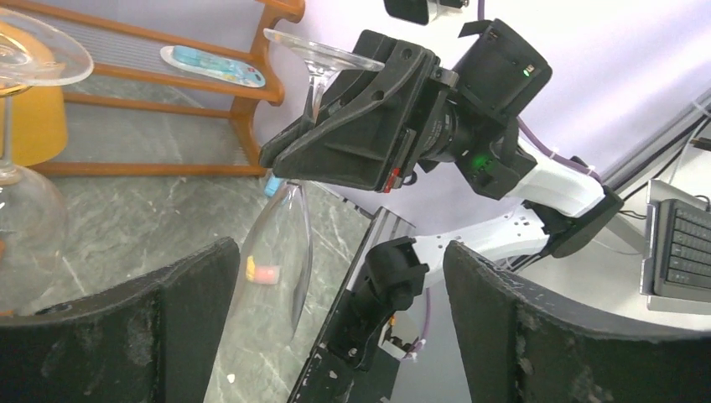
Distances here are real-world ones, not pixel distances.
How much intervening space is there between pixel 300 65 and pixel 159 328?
68.7 centimetres

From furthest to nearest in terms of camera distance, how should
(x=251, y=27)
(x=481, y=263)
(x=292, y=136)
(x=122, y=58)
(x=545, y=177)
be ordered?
(x=251, y=27), (x=122, y=58), (x=545, y=177), (x=292, y=136), (x=481, y=263)

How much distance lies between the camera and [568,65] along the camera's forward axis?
0.572 meters

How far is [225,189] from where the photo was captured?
0.633 meters

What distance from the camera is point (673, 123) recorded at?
570 millimetres

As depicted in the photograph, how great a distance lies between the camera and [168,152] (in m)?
0.625

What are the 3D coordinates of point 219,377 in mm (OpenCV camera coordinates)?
(-157, 202, 418)

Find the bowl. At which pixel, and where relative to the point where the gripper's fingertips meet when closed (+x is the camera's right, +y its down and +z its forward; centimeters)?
(281, 252), offset (-4.2, 1.4, 8.9)

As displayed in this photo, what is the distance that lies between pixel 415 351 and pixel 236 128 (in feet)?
1.798

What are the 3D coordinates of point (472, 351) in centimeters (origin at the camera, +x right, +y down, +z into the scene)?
(3.7, 4.6, 11.2)

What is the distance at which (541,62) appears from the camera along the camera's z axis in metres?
0.281

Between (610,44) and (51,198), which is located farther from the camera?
(610,44)

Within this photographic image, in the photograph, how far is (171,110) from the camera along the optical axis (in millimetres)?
689

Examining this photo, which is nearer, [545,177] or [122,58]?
[545,177]

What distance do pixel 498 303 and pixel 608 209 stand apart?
1.550 ft

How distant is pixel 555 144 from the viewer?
639 mm

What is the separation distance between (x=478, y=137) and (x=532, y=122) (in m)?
0.374

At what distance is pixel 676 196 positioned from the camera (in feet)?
1.750
